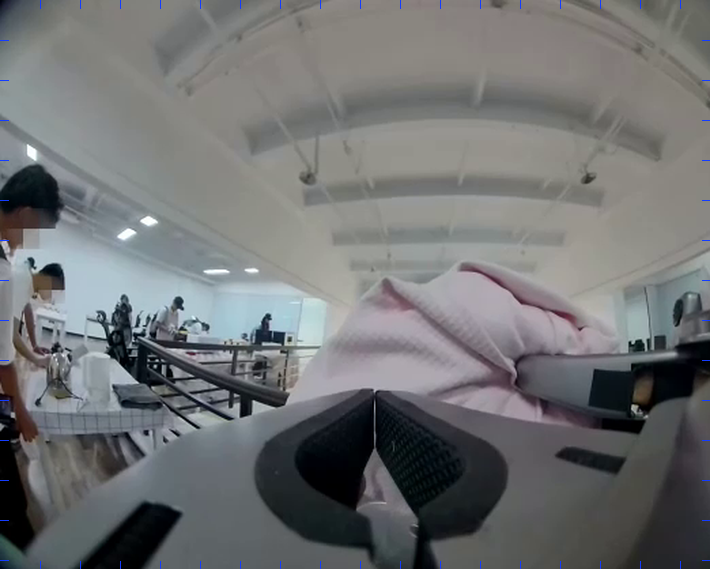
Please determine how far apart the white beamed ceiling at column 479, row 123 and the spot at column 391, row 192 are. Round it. approx. 1.8 meters
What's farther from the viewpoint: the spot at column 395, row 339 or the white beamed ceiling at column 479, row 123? the white beamed ceiling at column 479, row 123
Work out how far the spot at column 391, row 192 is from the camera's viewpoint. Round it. approx. 3.2 meters
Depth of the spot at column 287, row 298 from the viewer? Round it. approx. 5.0 meters
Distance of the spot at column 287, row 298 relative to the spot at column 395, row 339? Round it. approx. 5.2 meters
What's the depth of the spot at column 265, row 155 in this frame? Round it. approx. 2.4 meters
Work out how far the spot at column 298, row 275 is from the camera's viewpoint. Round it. approx. 3.8 meters
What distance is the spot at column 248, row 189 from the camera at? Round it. approx. 2.5 meters
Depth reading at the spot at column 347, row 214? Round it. approx. 4.1 meters
